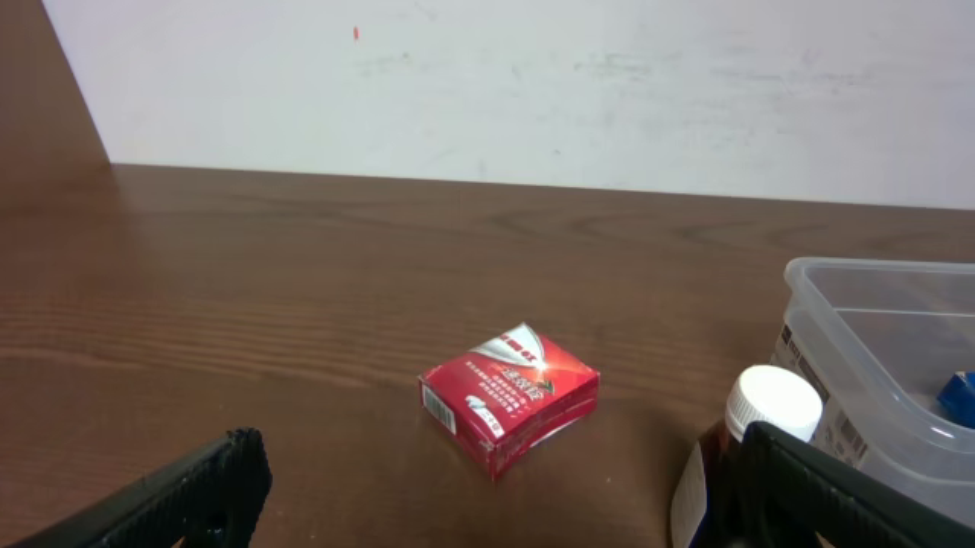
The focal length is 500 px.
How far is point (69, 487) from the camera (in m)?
0.265
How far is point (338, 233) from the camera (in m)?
0.511
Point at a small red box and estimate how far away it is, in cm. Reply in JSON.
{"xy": [511, 395], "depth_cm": 27.9}
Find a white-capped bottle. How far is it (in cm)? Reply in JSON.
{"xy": [776, 399], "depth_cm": 18.3}
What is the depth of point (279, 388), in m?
0.329
